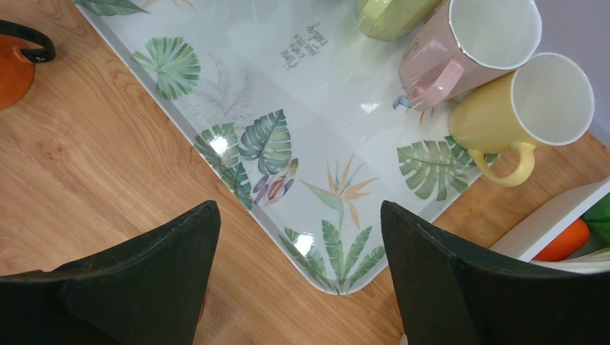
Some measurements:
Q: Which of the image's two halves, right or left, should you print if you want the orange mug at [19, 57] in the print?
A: left
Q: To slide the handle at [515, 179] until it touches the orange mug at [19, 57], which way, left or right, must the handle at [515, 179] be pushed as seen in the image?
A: left
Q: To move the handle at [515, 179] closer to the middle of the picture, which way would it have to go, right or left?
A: left
